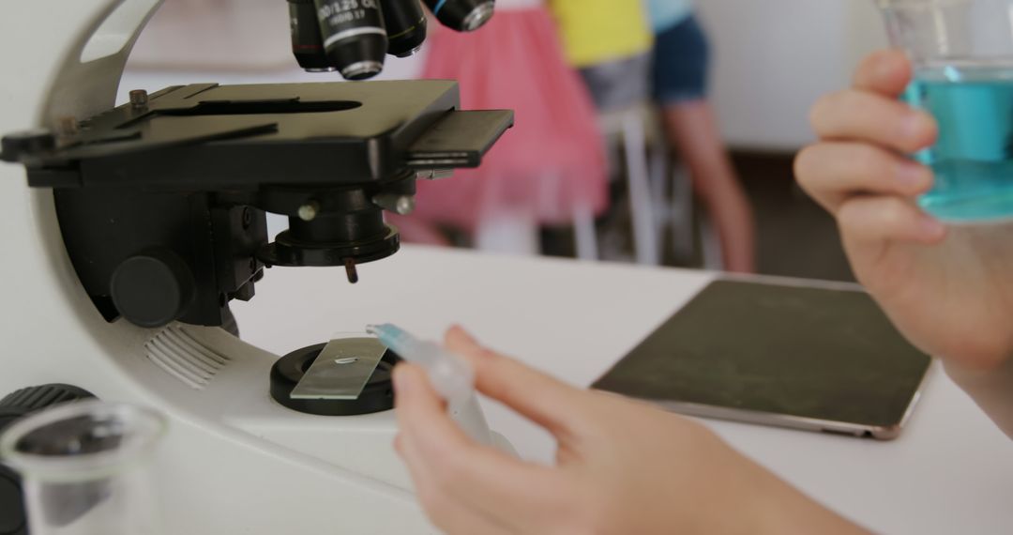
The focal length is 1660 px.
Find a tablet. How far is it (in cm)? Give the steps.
Position in the image: (779, 359)
Opposite edges: (609, 371), (928, 368)
Apparent size = sqrt((928 - 609)^2 + (371 - 368)^2) = 319 px
True size: about 17.2 cm
Depth = focal length * true size / apparent size = 1660 * 17.2 / 319 = 89.5 cm
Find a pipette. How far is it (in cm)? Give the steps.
Position in the image: (431, 361)
Opposite edges: (368, 326), (473, 392)
Apparent size = sqrt((473 - 368)^2 + (392 - 326)^2) = 124 px
True size: about 5.0 cm
Depth = focal length * true size / apparent size = 1660 * 5.0 / 124 = 66.9 cm
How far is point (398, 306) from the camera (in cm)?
99.5
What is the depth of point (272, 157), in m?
0.716
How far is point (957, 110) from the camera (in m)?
0.688
